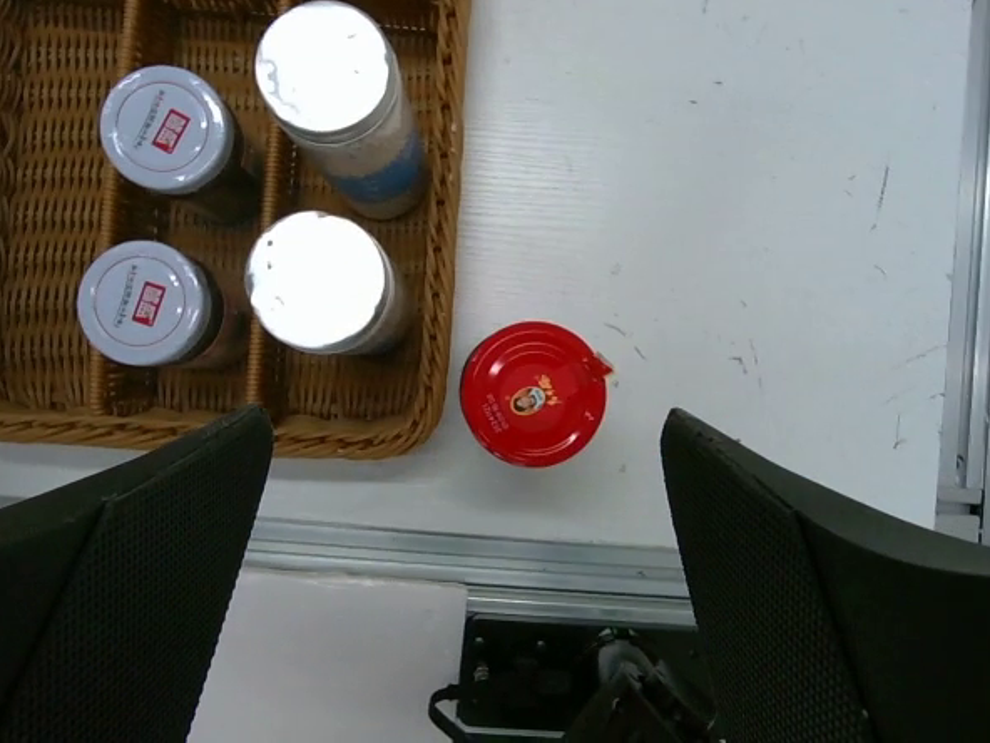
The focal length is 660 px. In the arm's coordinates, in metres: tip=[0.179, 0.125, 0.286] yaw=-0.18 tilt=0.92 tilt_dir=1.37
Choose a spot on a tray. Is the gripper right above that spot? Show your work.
Tray: at (452, 124)
Going straight down, the gripper lands at: (469, 398)
Offset right in the picture ≈ -0.012 m
Offset up in the picture ≈ 0.151 m
Picture right, in the arm's axes = (cos(yaw), sin(yaw)) = (cos(-0.18), sin(-0.18)) = (0.984, -0.179)
Picture up, in the arm's axes = (-sin(yaw), cos(yaw)) = (0.179, 0.984)
Move = offset right × picture right + offset up × picture up = -0.012 × (0.984, -0.179) + 0.151 × (0.179, 0.984) = (0.015, 0.151) m
Target = tip + move = (0.179, 0.125) + (0.015, 0.151) = (0.194, 0.276) m
Length of the move = √(0.015² + 0.151²) = 0.152 m
Lined up (within 0.02 m)? 0.152 ≥ 0.02, so no
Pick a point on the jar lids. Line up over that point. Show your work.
Jar lids: at (166, 129)
Going straight down, the gripper lands at: (469, 398)
Offset right in the picture ≈ -0.152 m
Offset up in the picture ≈ 0.129 m
Picture right, in the arm's axes = (cos(yaw), sin(yaw)) = (cos(-0.18), sin(-0.18)) = (0.984, -0.179)
Picture up, in the arm's axes = (-sin(yaw), cos(yaw)) = (0.179, 0.984)
Move = offset right × picture right + offset up × picture up = -0.152 × (0.984, -0.179) + 0.129 × (0.179, 0.984) = (-0.126, 0.154) m
Target = tip + move = (0.179, 0.125) + (-0.126, 0.154) = (0.053, 0.279) m
Length of the move = √((-0.126)² + 0.154²) = 0.199 m
Lined up before moving (within 0.02 m)? 0.199 ≥ 0.02, so no
